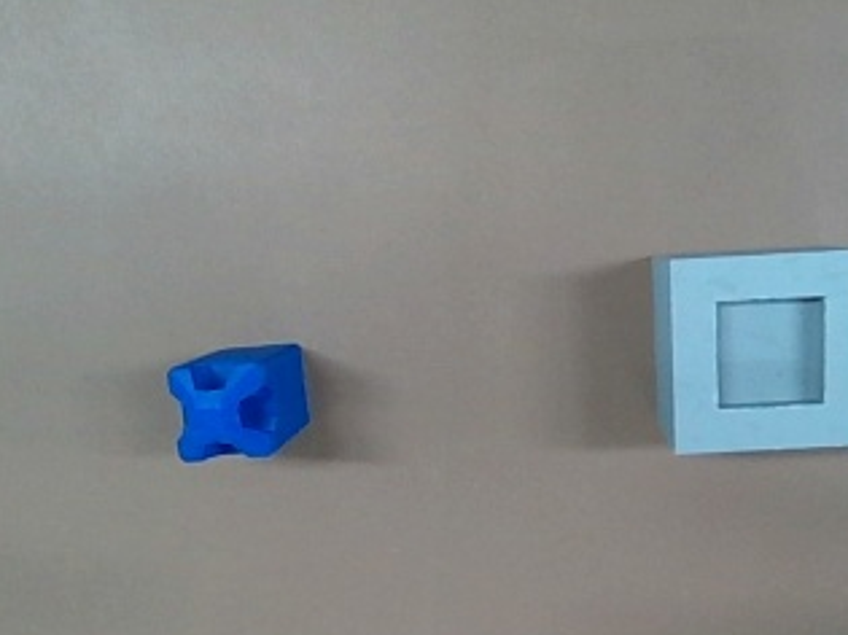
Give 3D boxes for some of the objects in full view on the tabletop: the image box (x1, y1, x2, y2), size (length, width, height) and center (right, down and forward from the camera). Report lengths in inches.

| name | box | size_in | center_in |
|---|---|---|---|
| blue plastic block | [167, 344, 310, 463] | [1.8, 1.8, 3.5] | [-3.5, 1.6, 20.7] |

